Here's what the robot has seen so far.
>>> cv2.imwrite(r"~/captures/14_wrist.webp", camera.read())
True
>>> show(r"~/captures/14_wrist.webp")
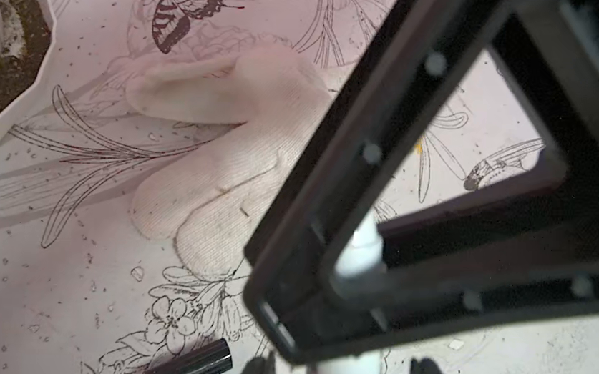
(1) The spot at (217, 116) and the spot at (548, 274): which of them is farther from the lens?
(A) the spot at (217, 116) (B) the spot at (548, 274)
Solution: A
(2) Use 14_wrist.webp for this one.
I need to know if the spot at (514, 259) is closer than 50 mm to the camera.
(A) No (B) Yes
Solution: A
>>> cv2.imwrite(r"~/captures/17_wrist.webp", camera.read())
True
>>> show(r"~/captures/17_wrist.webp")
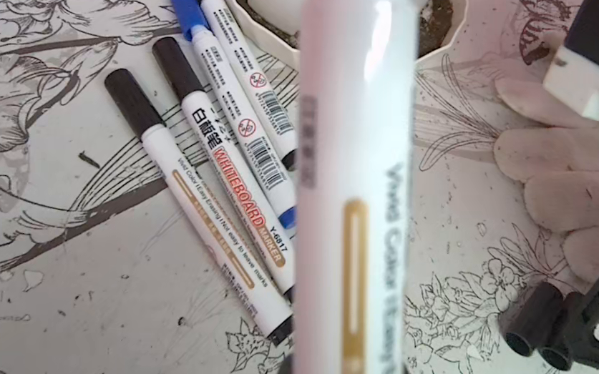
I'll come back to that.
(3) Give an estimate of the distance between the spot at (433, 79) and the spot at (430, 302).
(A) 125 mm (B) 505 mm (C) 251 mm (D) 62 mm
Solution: A
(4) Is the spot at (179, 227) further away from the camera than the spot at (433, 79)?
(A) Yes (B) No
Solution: B
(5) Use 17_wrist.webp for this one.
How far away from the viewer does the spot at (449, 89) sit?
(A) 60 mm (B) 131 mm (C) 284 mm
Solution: C
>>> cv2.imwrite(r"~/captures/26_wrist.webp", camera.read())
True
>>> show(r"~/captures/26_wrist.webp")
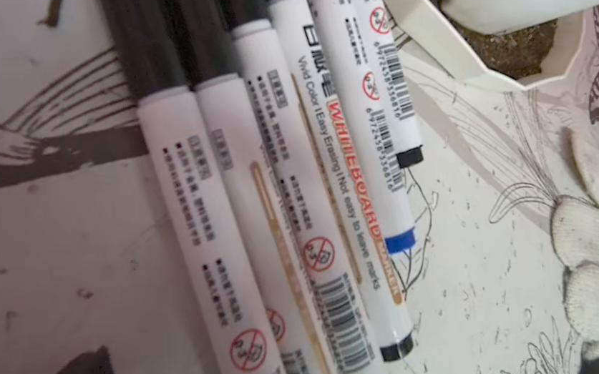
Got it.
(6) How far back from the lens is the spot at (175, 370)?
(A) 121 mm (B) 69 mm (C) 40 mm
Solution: A
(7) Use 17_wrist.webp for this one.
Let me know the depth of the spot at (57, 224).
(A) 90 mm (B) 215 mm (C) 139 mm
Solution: B
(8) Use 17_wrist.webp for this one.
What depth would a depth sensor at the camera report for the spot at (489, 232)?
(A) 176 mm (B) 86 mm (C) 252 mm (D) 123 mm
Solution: C
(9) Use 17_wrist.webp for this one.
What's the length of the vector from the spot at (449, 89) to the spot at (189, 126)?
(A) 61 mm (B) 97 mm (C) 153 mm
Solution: C
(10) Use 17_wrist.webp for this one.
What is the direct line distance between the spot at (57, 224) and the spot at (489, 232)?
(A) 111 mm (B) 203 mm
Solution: B
